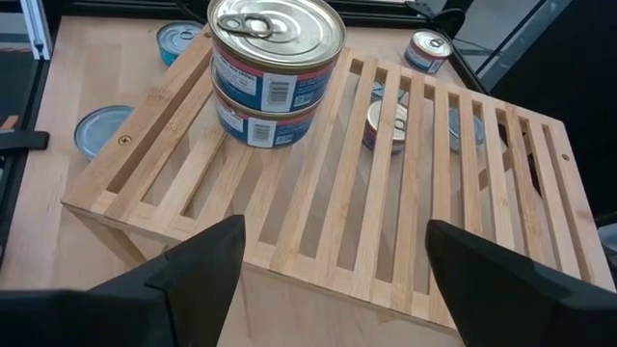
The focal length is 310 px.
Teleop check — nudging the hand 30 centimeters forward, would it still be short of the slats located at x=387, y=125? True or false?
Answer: False
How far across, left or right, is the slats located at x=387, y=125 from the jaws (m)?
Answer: right 0.060
